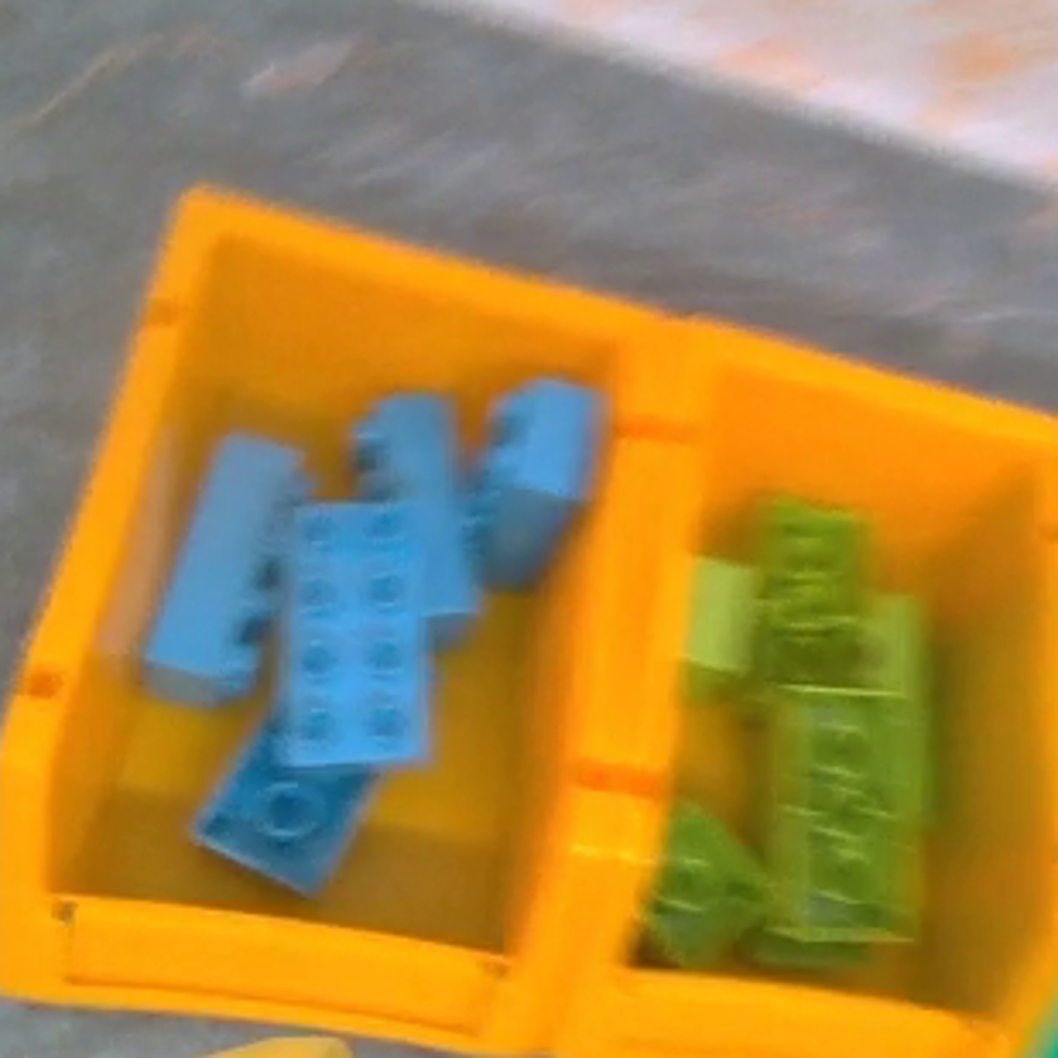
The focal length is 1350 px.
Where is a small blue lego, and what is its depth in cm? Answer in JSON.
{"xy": [217, 600], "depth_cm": 32.4}
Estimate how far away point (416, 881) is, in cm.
34.6
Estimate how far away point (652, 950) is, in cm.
34.5
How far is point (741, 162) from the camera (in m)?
0.473
